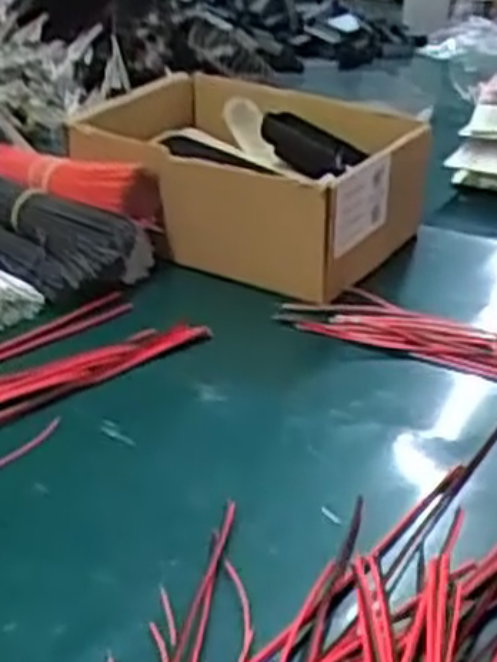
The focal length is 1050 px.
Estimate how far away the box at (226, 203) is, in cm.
76.9
